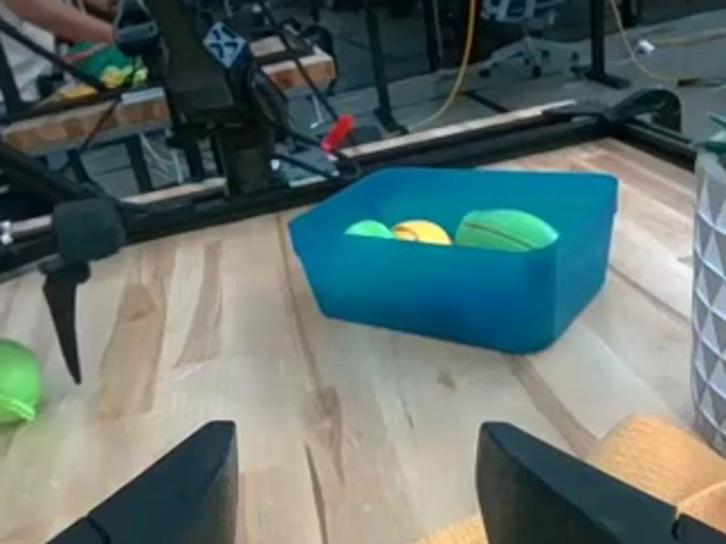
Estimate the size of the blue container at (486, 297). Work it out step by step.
Physical span ≈ 19.2 cm
Edge pixels: (296, 255), (604, 264)
Span in the image = √((604 - 296)² + (264 - 255)²) = 308 px
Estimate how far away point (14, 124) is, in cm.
172.4
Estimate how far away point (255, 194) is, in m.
0.74
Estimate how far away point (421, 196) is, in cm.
54.6
